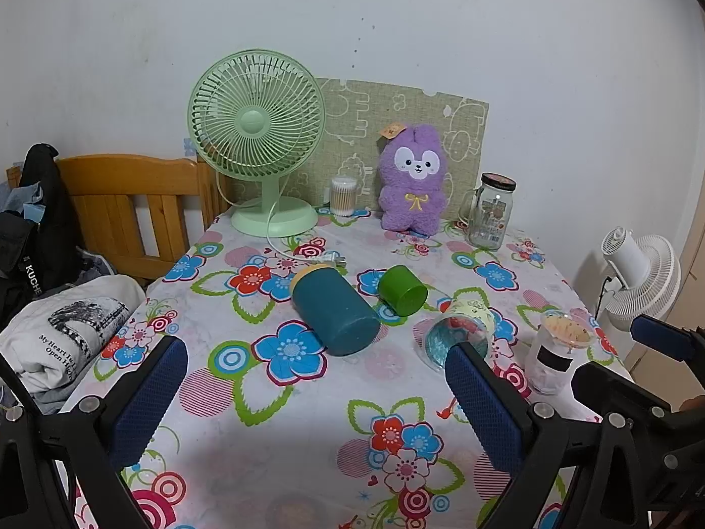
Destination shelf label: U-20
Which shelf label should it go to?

U-20

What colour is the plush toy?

Purple

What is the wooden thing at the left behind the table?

A wooden headboard or bed rail

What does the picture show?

A table with a floral cloth holds a fan, a plush toy, a glass jar and several cups, with robot grippers in the foreground.

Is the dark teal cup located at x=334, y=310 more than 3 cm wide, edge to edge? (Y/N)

Y

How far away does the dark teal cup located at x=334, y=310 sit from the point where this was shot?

31.6 cm

